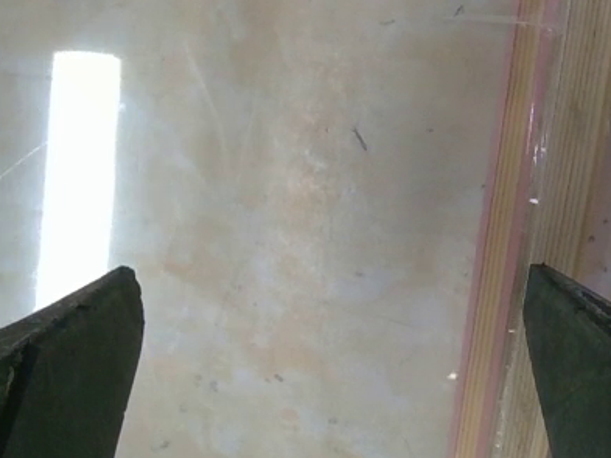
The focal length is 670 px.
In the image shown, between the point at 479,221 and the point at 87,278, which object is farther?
the point at 87,278

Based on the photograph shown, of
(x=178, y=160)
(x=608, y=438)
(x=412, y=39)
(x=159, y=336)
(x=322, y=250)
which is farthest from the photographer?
(x=159, y=336)

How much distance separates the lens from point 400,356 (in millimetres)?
197

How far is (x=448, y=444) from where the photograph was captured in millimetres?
196

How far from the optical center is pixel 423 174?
0.590 feet

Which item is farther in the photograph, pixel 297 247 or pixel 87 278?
pixel 87 278

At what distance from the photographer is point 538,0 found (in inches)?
6.06

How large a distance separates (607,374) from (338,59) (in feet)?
0.379

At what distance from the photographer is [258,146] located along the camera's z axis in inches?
8.08

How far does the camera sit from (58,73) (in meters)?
0.242

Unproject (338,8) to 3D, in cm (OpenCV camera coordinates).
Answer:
(0.9, -6.1, 18.1)

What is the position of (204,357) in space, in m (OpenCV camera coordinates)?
(-0.034, 0.044, 0.237)

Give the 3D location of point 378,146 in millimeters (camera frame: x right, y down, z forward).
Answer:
(20, -23, 185)

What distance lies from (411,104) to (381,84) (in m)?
0.010

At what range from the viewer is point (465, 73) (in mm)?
167

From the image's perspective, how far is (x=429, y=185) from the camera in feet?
0.589

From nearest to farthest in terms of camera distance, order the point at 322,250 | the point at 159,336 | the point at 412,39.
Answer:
1. the point at 412,39
2. the point at 322,250
3. the point at 159,336

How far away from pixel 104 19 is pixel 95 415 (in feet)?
0.485

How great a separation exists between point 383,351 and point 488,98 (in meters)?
0.080

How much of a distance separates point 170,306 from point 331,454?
74 mm

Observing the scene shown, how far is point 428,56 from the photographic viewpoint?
17.1cm

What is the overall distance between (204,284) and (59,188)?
0.071 m

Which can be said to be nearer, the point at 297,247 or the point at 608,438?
the point at 608,438
